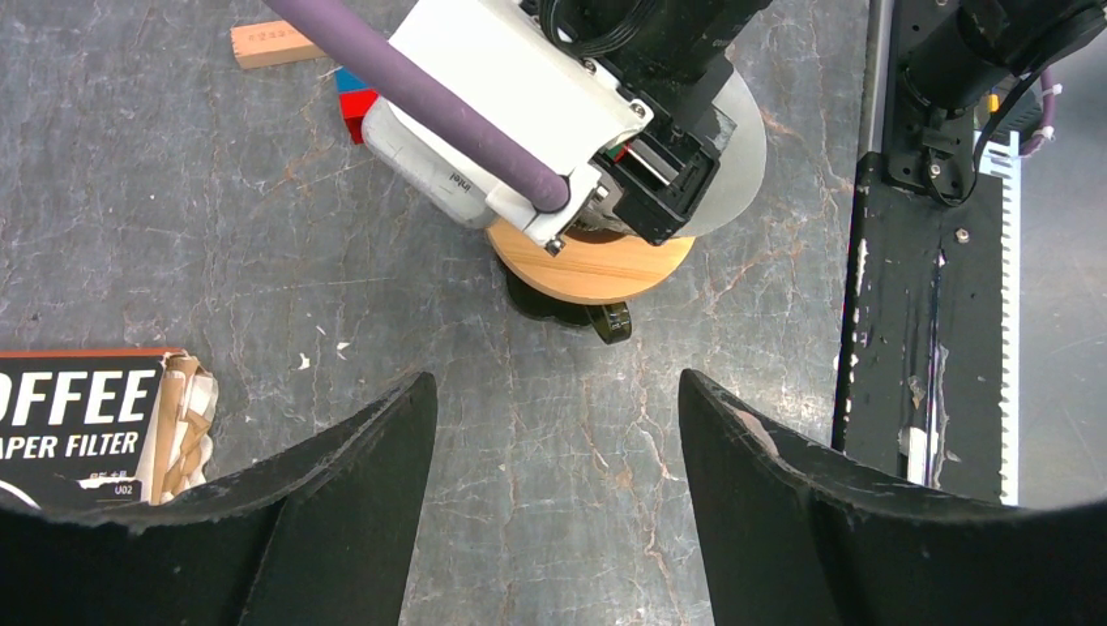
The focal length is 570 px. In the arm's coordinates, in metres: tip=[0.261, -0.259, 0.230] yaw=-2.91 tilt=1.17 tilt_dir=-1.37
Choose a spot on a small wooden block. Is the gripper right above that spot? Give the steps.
Small wooden block: at (270, 44)
Going straight down, the gripper lands at: (536, 442)
Gap right in the picture ~ -0.189 m
Gap up in the picture ~ 0.273 m
Picture right, in the arm's axes = (cos(yaw), sin(yaw)) = (cos(-2.91), sin(-2.91)) = (-0.973, -0.230)
Picture up, in the arm's axes = (-sin(yaw), cos(yaw)) = (0.230, -0.973)
Move = gap right * picture right + gap up * picture up = -0.189 * (-0.973, -0.230) + 0.273 * (0.230, -0.973) = (0.247, -0.222) m
Target = tip + move = (0.261, -0.259) + (0.247, -0.222) = (0.508, -0.481) m
Distance to move = sqrt(0.247**2 + (-0.222)**2) = 0.332 m
Lined up (within 0.02 m)? 0.332 >= 0.02, so no
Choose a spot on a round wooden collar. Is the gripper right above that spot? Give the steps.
Round wooden collar: at (605, 270)
Going straight down, the gripper lands at: (536, 442)
Gap right in the picture ~ 0.032 m
Gap up in the picture ~ 0.080 m
Picture right, in the arm's axes = (cos(yaw), sin(yaw)) = (cos(-2.91), sin(-2.91)) = (-0.973, -0.230)
Picture up, in the arm's axes = (-sin(yaw), cos(yaw)) = (0.230, -0.973)
Move = gap right * picture right + gap up * picture up = 0.032 * (-0.973, -0.230) + 0.080 * (0.230, -0.973) = (-0.013, -0.085) m
Target = tip + move = (0.261, -0.259) + (-0.013, -0.085) = (0.248, -0.344) m
Distance to move = sqrt((-0.013)**2 + (-0.085)**2) = 0.086 m
Lined up (within 0.02 m)? 0.086 >= 0.02, so no
